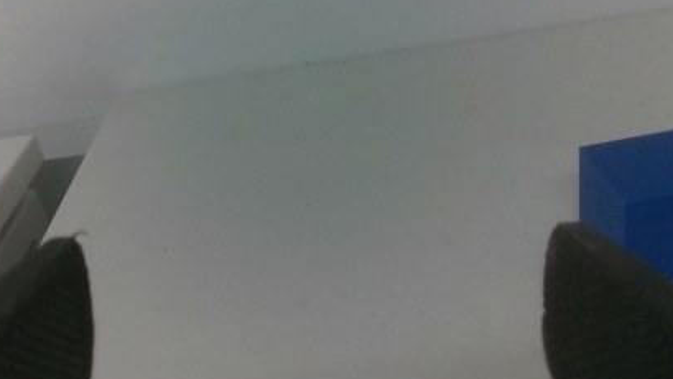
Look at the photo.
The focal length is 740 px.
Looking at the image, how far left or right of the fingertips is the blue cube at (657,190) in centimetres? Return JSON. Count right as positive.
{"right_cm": 15.9}

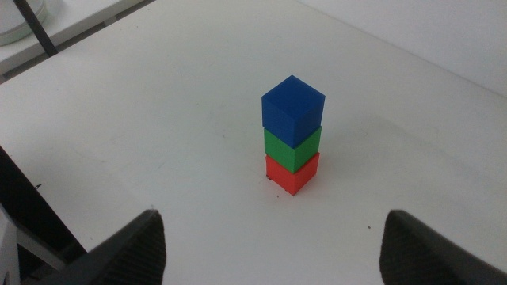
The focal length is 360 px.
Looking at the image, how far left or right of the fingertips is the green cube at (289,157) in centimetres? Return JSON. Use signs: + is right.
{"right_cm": 3.7}

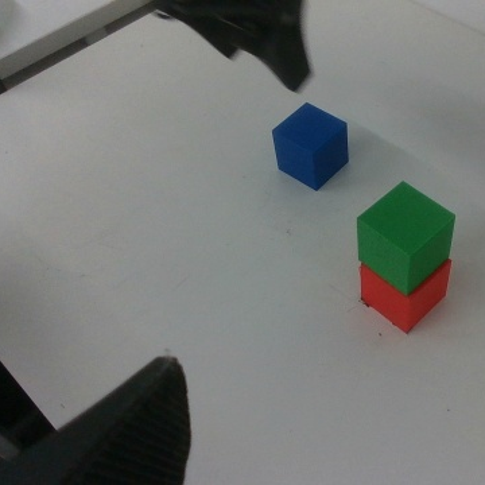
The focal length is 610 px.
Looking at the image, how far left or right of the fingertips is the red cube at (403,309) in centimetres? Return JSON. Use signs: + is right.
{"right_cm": 4.3}

